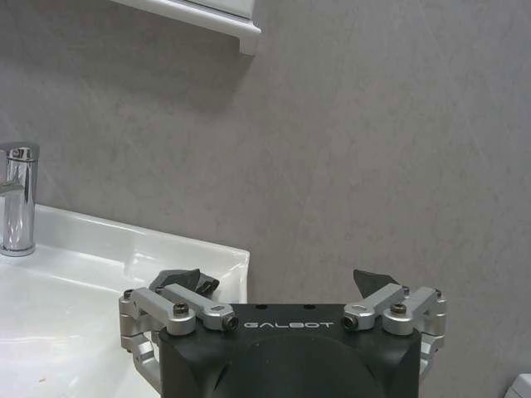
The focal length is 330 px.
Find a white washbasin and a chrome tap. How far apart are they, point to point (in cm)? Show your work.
White washbasin: pixel (61, 351), depth ≈ 47.9 cm
Chrome tap: pixel (19, 188), depth ≈ 51.2 cm
Gap across the image ≈ 26.1 cm
Depth gap = 51.2 − 47.9 = 3.3 cm
Distance = √(gap across the image² + depth gap²) = √(26.1² + 3.3²) = 26.3 cm
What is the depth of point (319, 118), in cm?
61.2
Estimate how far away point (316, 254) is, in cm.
67.2
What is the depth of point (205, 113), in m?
0.60
